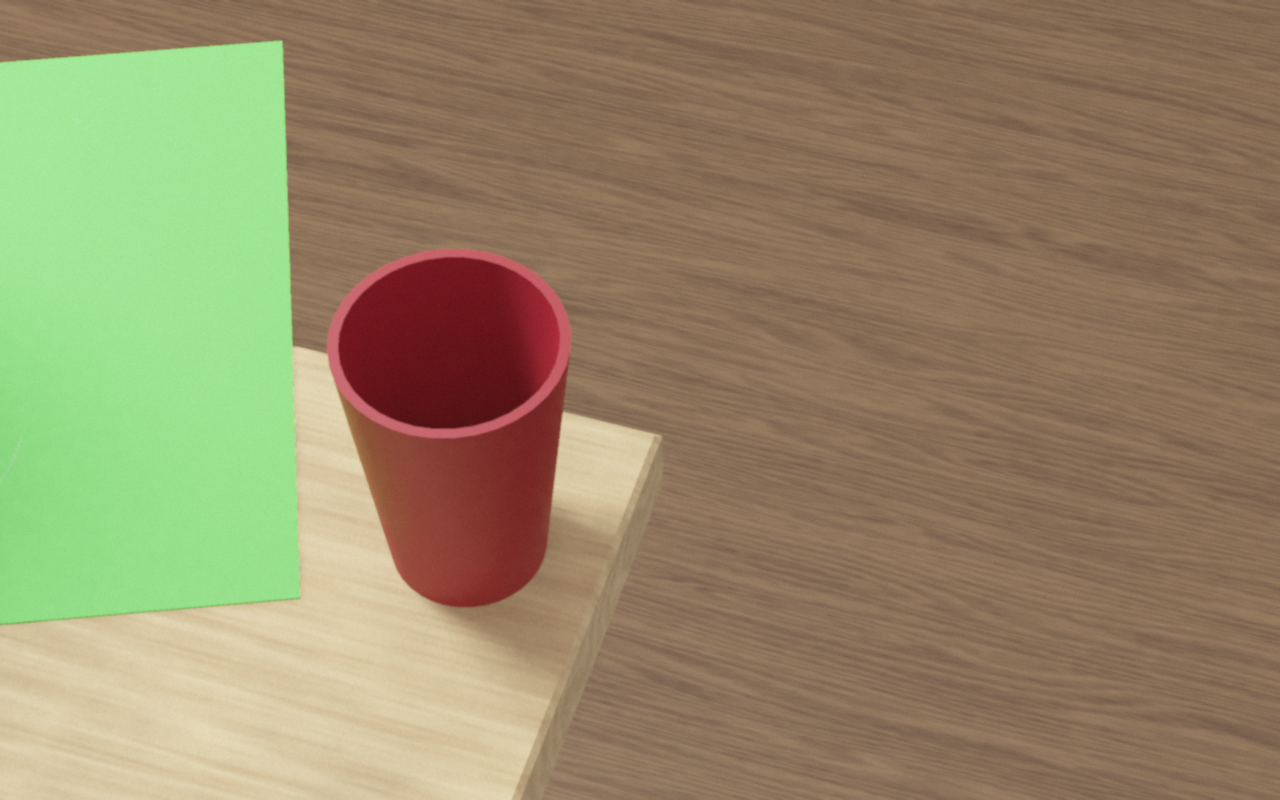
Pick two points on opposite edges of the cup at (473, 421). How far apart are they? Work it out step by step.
True span ≈ 6.1 cm
Edges: (360, 459), (564, 392)
Apparent span = √((564 − 360)² + (459 − 392)²) = 215 px
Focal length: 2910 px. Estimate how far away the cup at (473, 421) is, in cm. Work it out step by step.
Distance = focal length × true span ÷ apparent span = 2910 × 6.1 ÷ 215 = 82.6 cm
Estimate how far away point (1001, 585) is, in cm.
162.9
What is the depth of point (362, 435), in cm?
79.6
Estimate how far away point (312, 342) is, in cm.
174.2
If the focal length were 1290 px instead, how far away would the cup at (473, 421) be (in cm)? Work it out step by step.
Distance = focal length × true span ÷ apparent span = 1290 × 6.1 ÷ 215 = 36.6 cm
